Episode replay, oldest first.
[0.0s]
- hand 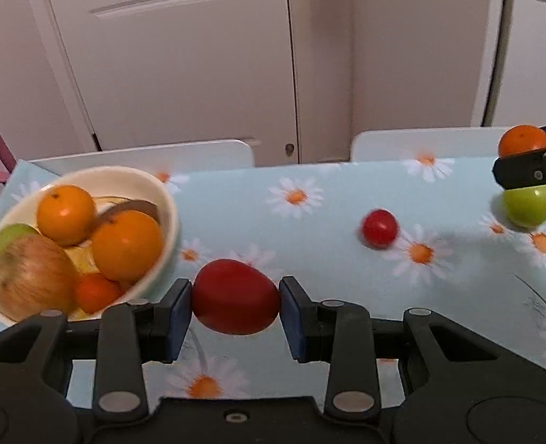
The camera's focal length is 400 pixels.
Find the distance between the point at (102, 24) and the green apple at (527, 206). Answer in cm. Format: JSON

{"answer_cm": 127.3}

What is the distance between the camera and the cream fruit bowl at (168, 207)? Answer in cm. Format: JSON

{"answer_cm": 34.5}

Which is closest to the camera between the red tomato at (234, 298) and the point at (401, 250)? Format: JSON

{"answer": "red tomato at (234, 298)"}

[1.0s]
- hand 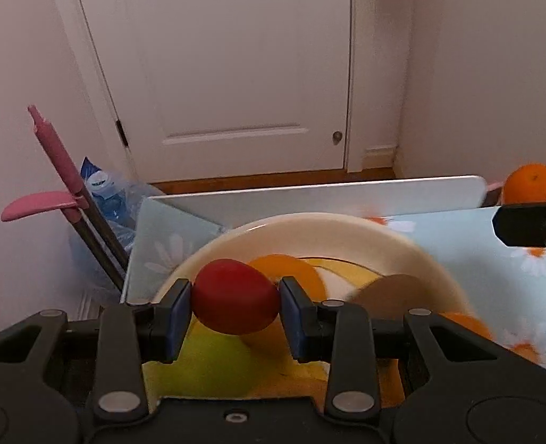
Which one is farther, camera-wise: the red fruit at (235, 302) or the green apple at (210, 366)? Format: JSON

{"answer": "green apple"}

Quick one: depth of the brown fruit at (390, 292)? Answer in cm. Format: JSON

{"answer_cm": 22.9}

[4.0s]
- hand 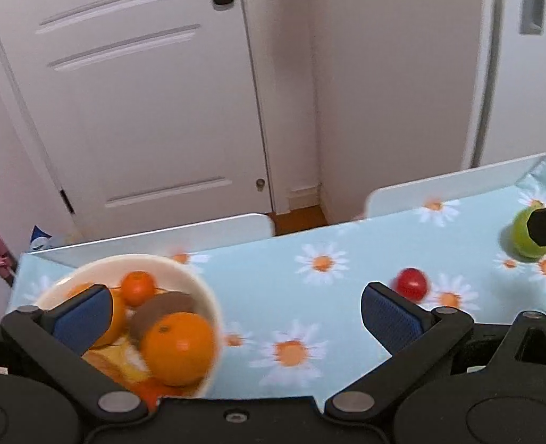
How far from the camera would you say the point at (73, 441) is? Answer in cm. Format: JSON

{"answer_cm": 4.8}

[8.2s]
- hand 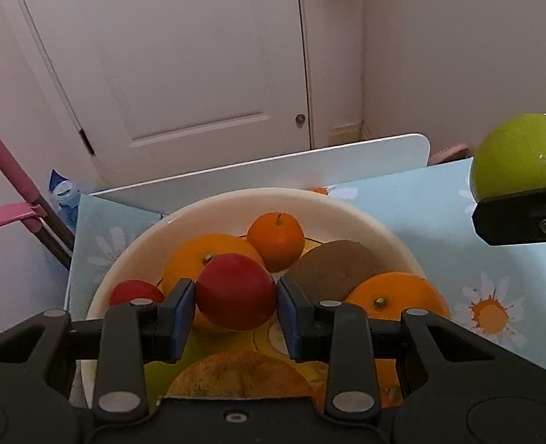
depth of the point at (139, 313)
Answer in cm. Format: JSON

{"answer_cm": 10.4}

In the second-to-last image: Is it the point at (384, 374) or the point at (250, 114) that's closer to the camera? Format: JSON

{"answer": "point at (384, 374)"}

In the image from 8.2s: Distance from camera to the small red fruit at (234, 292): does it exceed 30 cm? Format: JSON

{"answer": false}

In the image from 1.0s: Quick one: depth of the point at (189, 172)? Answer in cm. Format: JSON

{"answer_cm": 145.1}

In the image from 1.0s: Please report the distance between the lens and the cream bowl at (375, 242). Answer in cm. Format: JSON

{"answer_cm": 27.0}

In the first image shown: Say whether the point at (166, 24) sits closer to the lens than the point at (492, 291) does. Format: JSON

{"answer": false}

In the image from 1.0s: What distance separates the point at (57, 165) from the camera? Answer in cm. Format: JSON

{"answer_cm": 37.4}

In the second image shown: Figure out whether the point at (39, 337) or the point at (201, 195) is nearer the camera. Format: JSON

{"answer": "point at (39, 337)"}

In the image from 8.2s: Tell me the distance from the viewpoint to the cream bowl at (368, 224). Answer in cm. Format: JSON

{"answer_cm": 25.0}

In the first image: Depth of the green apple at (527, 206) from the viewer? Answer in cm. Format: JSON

{"answer_cm": 31.5}

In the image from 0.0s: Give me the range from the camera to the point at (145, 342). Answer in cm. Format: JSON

{"answer_cm": 10.2}

